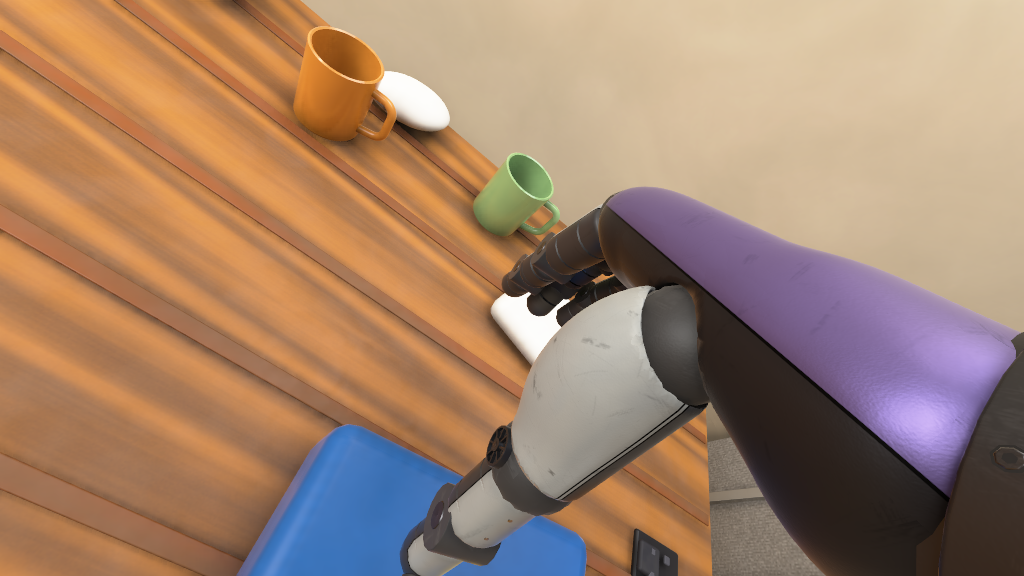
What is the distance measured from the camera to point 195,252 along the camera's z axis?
37.4cm

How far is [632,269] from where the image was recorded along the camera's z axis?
160 mm

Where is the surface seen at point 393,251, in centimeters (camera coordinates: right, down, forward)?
(-14.8, -4.6, 50.1)

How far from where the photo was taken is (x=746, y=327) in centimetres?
9.8

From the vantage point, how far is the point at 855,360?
77 millimetres

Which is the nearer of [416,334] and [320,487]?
[320,487]

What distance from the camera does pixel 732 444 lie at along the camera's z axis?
1412mm

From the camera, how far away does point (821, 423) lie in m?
0.077

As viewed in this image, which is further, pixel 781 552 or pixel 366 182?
pixel 781 552

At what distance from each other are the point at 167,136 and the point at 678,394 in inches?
20.67

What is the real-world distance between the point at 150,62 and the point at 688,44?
2.627 ft

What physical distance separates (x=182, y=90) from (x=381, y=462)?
45.6cm

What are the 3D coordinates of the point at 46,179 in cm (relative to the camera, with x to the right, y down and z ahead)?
(-38.8, -9.0, 33.5)

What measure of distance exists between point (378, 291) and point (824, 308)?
1.418ft

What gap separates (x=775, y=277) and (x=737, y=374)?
27 millimetres

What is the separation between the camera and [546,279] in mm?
295

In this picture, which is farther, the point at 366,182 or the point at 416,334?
the point at 366,182

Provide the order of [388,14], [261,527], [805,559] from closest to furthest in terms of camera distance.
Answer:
[261,527] → [388,14] → [805,559]

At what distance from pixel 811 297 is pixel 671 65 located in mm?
832

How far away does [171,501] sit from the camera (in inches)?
11.44

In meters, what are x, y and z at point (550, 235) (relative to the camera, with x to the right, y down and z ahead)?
(0.027, -0.037, 0.285)

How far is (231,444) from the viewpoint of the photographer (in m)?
0.325

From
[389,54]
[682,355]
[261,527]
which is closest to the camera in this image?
[682,355]
